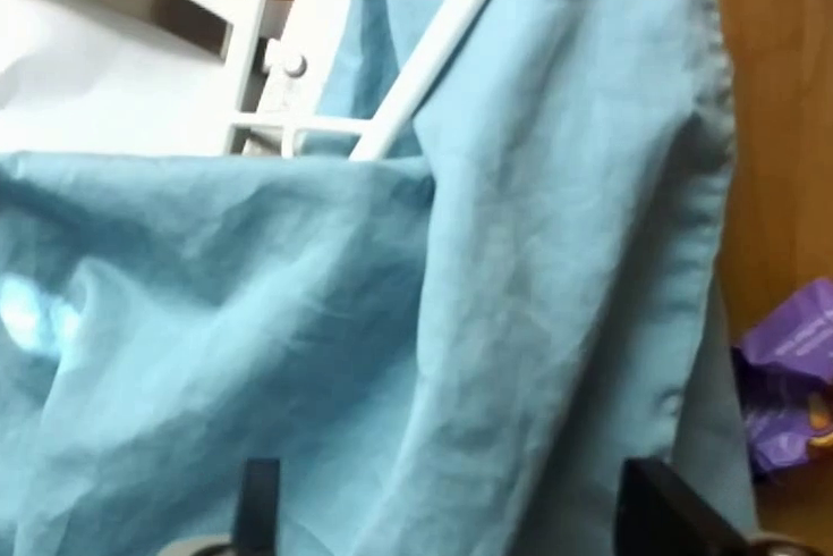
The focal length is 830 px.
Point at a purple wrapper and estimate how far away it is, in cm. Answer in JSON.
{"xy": [799, 355], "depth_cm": 26.1}
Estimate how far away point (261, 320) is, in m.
0.191
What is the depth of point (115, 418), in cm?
19.4
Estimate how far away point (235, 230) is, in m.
0.194
